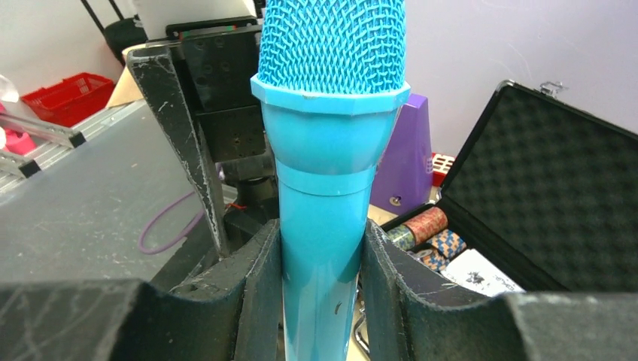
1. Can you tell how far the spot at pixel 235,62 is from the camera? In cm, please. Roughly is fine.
About 17cm from the camera.
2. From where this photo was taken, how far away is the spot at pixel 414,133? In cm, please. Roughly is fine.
I'd say 48cm.
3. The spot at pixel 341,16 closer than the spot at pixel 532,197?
Yep.
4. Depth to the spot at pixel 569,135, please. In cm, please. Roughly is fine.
The depth is 40cm.
